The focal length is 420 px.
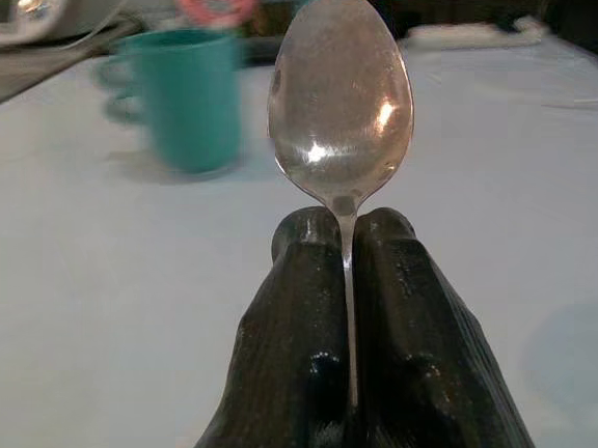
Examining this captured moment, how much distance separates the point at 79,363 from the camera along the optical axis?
17.9cm

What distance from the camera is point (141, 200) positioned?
0.947ft

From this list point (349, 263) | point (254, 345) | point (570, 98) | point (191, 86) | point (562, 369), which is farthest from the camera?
point (570, 98)

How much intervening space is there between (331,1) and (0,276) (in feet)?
0.727

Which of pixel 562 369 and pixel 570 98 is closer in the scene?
pixel 562 369

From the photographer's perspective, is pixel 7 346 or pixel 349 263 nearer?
pixel 349 263

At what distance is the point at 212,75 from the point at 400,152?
19.4 cm

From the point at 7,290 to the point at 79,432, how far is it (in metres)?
0.104

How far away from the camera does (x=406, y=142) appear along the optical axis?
0.114 metres

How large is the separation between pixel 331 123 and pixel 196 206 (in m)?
0.180

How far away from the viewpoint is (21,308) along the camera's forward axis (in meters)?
0.209

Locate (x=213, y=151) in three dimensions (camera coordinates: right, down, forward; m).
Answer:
(-0.060, -0.051, 0.300)

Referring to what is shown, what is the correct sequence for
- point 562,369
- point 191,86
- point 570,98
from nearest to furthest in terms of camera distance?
point 562,369
point 191,86
point 570,98

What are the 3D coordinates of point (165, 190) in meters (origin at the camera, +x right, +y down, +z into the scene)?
(-0.093, -0.024, 0.297)

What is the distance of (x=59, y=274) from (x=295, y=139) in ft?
0.575

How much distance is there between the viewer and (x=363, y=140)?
0.373ft

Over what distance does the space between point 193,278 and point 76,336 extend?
0.190 feet

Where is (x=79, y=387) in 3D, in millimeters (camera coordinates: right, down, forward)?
(-87, 65, 170)

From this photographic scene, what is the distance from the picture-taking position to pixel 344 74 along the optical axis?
11.6 cm

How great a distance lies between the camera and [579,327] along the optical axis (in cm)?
17.9

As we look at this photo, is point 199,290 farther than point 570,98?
No

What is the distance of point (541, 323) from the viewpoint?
18.2 cm

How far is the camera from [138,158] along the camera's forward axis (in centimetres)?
34.3
